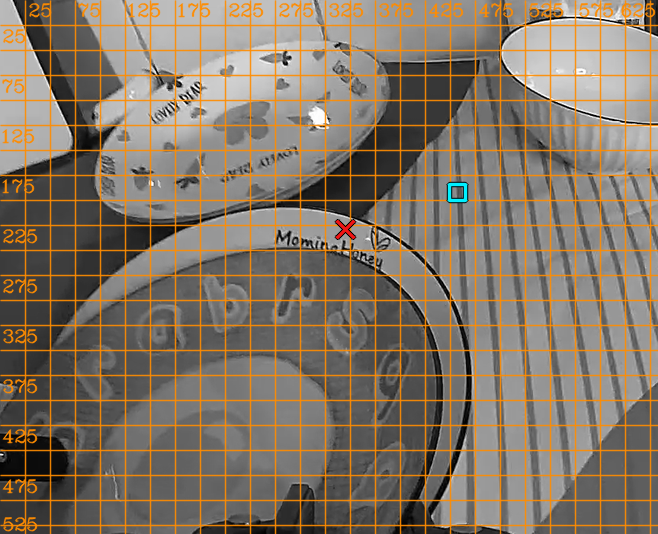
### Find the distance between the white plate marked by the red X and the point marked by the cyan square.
Somewhere around 110 mm.

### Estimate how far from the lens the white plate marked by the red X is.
Roughly 222 mm from the viewpoint.

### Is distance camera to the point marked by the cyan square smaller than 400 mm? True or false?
true

